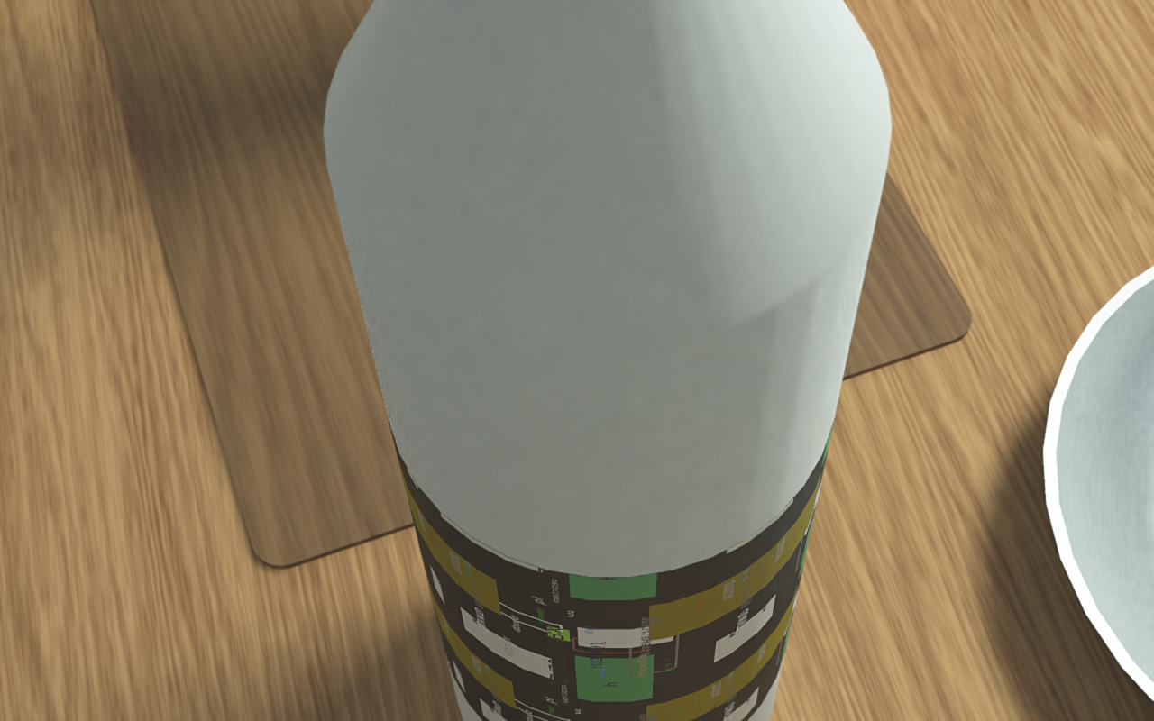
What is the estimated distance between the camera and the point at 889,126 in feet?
0.837

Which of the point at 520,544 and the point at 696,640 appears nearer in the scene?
the point at 520,544

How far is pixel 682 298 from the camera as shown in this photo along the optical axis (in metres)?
0.233

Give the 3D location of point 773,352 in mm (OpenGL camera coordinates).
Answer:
(30, 1, -251)

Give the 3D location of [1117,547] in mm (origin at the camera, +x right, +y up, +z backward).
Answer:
(148, -51, -456)

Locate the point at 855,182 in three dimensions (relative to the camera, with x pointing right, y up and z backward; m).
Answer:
(0.041, 0.026, -0.244)

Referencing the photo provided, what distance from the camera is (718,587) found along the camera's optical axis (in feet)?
1.041

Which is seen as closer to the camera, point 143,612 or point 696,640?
point 696,640

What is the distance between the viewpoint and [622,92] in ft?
0.712

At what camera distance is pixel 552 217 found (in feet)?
0.744

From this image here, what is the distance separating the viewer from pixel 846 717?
1.468 ft

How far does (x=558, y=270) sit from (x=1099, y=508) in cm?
27.6

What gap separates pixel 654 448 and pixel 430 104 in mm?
67

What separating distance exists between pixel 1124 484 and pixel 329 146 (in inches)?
11.61

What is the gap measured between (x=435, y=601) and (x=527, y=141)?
177 millimetres

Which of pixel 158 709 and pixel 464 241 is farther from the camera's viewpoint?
pixel 158 709

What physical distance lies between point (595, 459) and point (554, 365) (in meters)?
0.028

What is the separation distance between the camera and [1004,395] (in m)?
0.499

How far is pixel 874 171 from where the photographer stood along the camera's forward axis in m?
0.248

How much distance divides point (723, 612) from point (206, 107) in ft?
1.019

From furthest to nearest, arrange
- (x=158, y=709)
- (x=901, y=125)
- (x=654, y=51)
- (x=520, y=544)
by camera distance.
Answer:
(x=901, y=125) > (x=158, y=709) > (x=520, y=544) > (x=654, y=51)

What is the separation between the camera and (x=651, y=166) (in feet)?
0.730

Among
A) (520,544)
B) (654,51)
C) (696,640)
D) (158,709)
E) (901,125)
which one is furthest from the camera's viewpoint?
(901,125)
